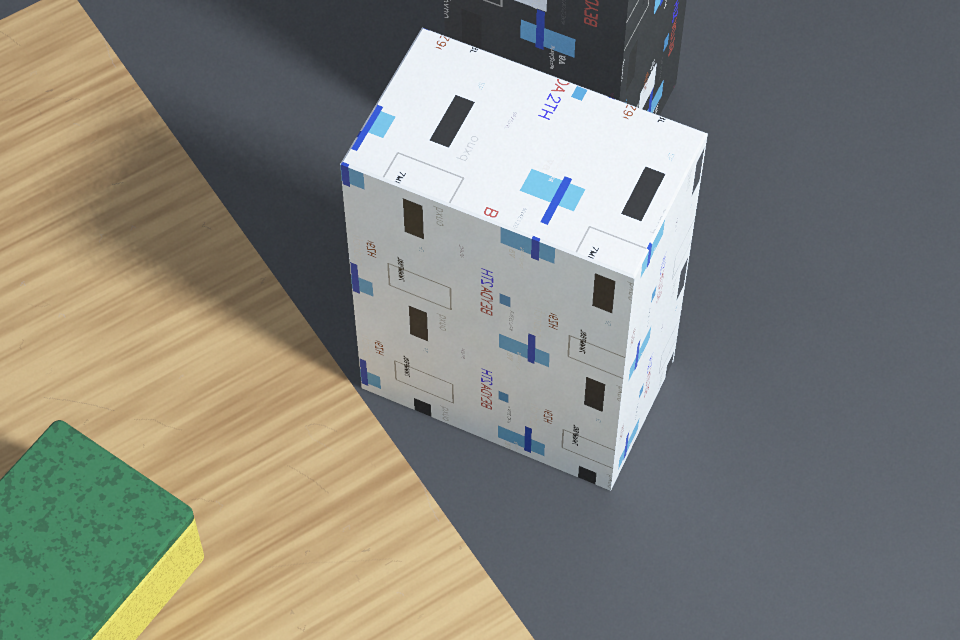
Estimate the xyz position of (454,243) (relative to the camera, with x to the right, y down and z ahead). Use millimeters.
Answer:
(-8, -25, 726)

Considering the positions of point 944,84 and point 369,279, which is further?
point 944,84

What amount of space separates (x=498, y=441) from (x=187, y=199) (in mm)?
166

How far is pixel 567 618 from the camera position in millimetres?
800

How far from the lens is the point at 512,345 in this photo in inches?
30.15

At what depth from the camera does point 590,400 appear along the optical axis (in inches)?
30.45

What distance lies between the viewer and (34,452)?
2.588 feet

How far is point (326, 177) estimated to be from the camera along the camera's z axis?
89.6cm

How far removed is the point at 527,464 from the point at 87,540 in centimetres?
16.6

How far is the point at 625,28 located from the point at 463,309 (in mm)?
117

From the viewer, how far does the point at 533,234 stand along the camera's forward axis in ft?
2.31

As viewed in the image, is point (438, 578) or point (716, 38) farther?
point (716, 38)

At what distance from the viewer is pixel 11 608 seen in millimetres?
759

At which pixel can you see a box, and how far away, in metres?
(519, 253), 0.713 metres

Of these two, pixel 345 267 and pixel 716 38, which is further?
pixel 716 38

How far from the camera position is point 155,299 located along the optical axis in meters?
0.87

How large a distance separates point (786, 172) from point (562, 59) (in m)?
0.13

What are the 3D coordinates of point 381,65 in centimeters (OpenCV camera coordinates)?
(-4.1, -10.5, 92.4)
